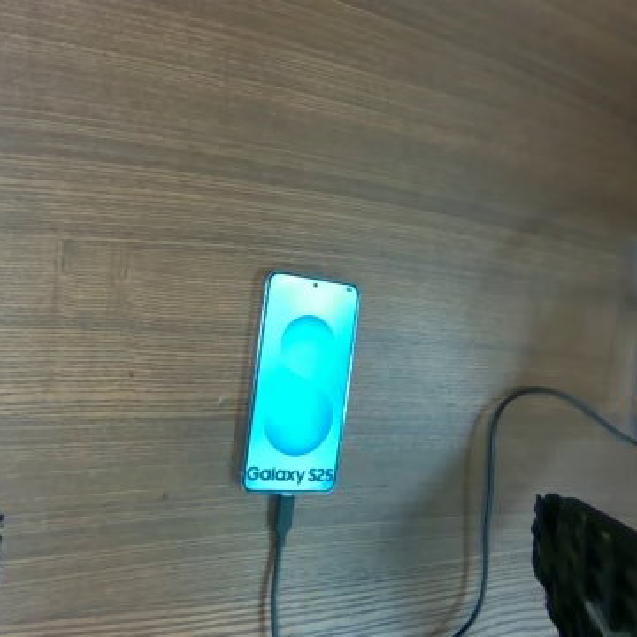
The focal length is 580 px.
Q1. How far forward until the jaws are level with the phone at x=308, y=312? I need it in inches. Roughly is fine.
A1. Approx. 11 inches.

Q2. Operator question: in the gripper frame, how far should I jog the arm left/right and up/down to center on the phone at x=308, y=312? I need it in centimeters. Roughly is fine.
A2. Go 2 centimeters to the right and 9 centimeters down.

